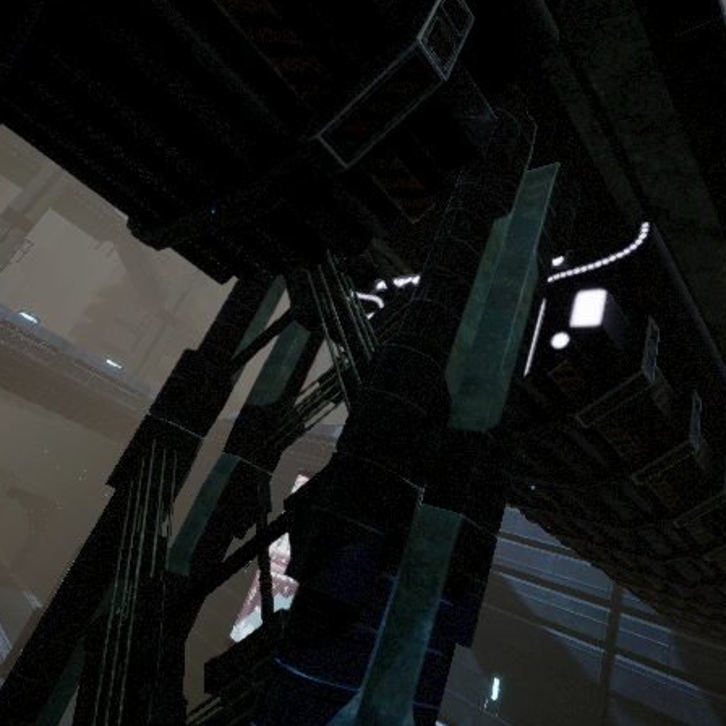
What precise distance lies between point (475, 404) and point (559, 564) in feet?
44.9

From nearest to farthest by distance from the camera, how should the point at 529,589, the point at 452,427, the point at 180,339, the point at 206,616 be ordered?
the point at 452,427 → the point at 529,589 → the point at 206,616 → the point at 180,339

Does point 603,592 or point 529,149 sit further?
point 603,592

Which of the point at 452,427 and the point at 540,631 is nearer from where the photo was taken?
the point at 452,427

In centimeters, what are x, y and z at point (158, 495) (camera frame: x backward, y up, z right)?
(-424, -99, -159)

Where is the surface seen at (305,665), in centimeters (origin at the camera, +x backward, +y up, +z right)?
(-252, -133, -25)

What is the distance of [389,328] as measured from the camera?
4907 millimetres

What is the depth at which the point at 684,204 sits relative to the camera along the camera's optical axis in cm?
422

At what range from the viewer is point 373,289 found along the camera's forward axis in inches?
242

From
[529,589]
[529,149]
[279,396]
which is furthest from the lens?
[529,589]

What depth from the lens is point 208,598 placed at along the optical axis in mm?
24341

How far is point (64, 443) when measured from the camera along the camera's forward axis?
4733 cm

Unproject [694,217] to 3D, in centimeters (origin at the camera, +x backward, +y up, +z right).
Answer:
(-430, 127, 287)

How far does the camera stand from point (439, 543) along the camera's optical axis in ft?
10.6

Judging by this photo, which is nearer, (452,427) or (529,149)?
(452,427)

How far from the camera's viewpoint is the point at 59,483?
4346 cm

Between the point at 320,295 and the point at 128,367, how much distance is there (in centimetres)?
4605

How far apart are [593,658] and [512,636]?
2193 mm

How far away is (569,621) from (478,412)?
1348 cm

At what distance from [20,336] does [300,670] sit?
34536mm

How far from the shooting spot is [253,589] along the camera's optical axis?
22.1m

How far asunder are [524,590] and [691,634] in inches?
162

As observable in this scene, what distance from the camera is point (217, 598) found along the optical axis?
78.5ft
